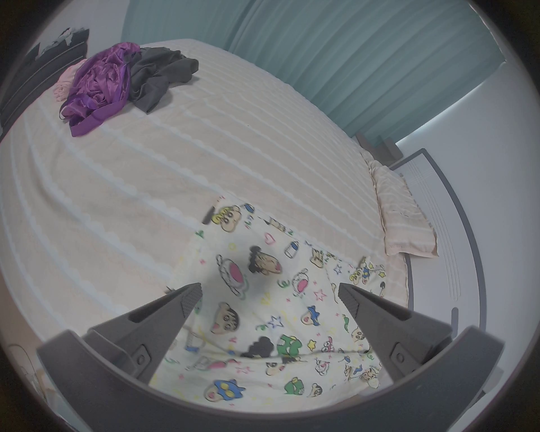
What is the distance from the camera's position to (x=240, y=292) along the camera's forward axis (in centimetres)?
19.9

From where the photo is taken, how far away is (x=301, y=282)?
0.26 meters

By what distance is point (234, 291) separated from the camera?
195mm

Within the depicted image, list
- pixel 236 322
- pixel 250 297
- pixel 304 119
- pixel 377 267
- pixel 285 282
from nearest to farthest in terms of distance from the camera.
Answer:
pixel 236 322 → pixel 250 297 → pixel 285 282 → pixel 377 267 → pixel 304 119

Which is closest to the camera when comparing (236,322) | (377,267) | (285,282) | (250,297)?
(236,322)

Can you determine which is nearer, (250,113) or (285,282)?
(285,282)

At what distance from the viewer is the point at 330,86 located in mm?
910

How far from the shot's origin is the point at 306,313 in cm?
24.0

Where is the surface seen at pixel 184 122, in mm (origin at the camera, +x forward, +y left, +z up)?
(263, 189, 208)

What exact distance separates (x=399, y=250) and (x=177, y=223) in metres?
0.88

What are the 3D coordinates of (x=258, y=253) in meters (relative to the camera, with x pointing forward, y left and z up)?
(0.241, 0.019, -0.062)

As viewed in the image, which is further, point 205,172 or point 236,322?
point 205,172

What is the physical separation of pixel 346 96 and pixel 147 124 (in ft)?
4.70

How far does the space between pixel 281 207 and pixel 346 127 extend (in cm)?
143.9

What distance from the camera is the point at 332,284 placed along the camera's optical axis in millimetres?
295

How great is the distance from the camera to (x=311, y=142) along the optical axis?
1.729 ft

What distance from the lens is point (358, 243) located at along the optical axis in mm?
420

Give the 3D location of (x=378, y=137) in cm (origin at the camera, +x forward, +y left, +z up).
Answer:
(119.5, -114.5, 82.8)

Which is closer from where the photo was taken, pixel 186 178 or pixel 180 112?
pixel 186 178

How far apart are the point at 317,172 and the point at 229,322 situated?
0.45 m

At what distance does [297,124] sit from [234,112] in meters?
0.29

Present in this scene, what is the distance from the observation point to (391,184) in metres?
0.74
